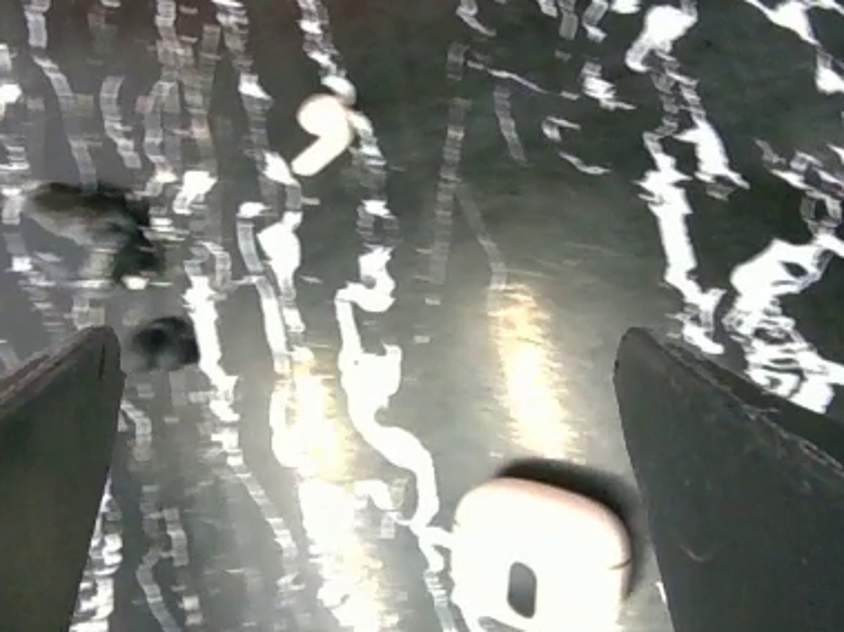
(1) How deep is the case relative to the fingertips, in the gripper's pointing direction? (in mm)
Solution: 11 millimeters.
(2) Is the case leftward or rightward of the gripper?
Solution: Right.
